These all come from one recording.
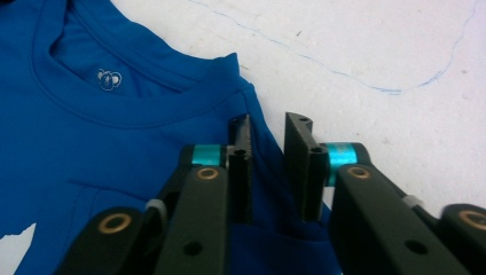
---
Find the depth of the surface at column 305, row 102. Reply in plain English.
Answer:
That's 12.4 cm.
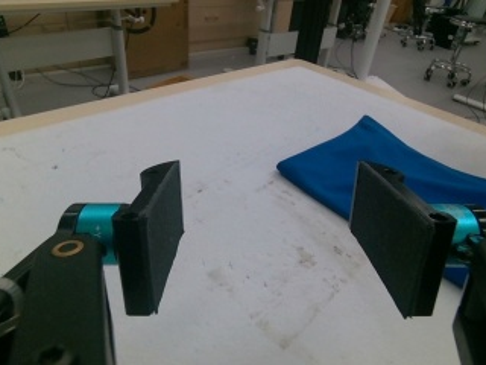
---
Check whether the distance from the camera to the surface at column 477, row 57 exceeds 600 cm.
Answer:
no
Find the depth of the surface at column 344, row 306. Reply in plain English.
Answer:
The camera is 23.6 cm from the surface at column 344, row 306.
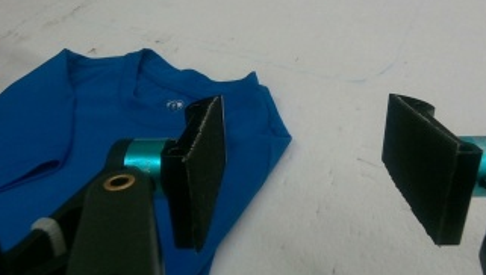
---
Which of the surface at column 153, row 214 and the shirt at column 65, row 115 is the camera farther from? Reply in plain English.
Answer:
That's the shirt at column 65, row 115.
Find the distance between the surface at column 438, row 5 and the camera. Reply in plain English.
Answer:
That's 27.8 cm.
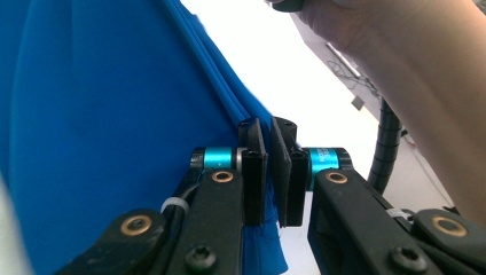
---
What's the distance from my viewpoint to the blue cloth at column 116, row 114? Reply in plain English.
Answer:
Estimated at 15.1 cm.
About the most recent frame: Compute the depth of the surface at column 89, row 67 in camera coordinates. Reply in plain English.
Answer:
The depth is 15.2 cm.
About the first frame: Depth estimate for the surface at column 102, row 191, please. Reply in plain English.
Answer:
Maybe 10.9 cm.
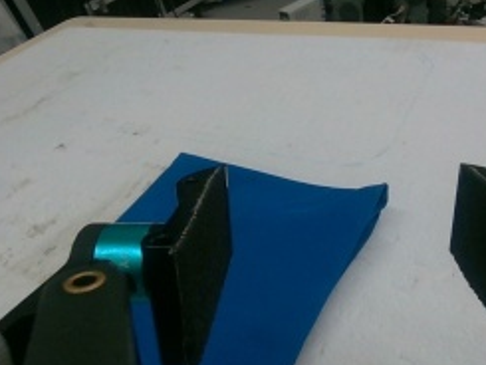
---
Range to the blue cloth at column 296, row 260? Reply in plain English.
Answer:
23.8 cm from the camera.
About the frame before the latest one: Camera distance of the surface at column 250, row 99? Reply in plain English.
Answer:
Estimated at 13.4 cm.
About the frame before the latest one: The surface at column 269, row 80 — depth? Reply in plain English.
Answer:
That's 30.5 cm.
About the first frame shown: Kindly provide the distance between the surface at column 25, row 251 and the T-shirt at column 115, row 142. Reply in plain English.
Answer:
roughly 5.3 cm
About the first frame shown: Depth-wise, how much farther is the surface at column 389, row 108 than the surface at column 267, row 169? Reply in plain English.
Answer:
by 2.3 cm
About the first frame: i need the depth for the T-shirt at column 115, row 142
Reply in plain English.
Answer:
Somewhere near 11.3 cm.
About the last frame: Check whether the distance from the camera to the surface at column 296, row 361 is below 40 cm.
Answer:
yes
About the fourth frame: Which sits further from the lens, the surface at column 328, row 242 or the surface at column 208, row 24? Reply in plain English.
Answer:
The surface at column 208, row 24 is further.
